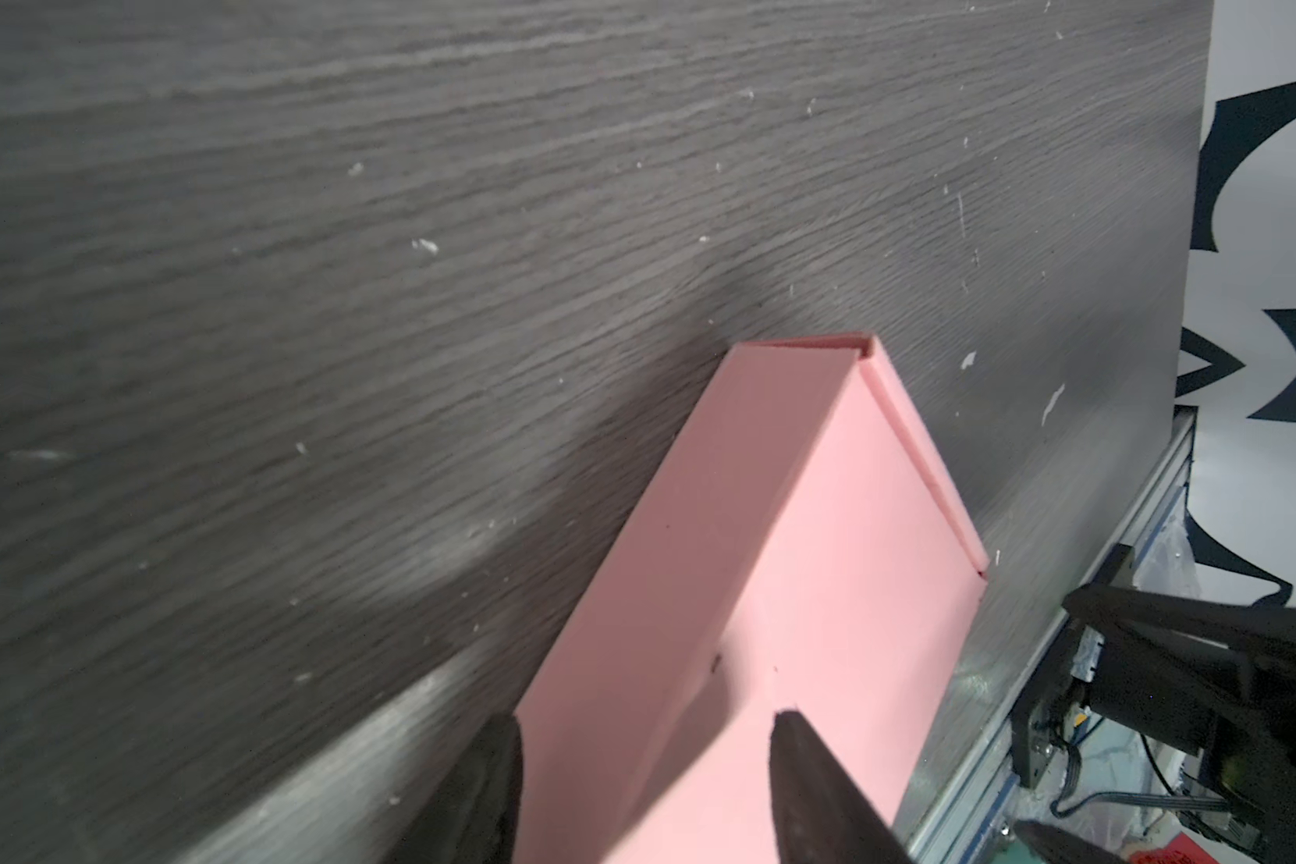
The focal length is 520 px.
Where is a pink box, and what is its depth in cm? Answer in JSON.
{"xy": [790, 580], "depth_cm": 9.9}
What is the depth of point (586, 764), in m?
0.091
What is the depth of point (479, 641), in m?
0.114
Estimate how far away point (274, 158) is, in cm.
8.1
